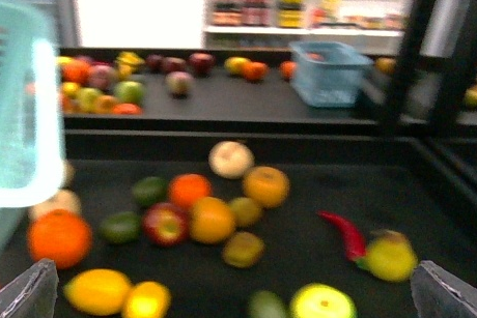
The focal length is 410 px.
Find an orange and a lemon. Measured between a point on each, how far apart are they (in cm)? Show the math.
Orange: at (59, 237), depth ≈ 66.5 cm
Lemon: at (96, 291), depth ≈ 59.9 cm
Offset across the image ≈ 10.3 cm
Depth offset = 66.5 - 59.9 = 6.6 cm
Straight-line distance = sqrt(offset across the image^2 + depth offset^2) = sqrt(10.3^2 + 6.6^2) = 12.2 cm
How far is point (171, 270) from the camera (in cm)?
70.8
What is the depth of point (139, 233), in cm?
78.0
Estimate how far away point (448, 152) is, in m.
1.072
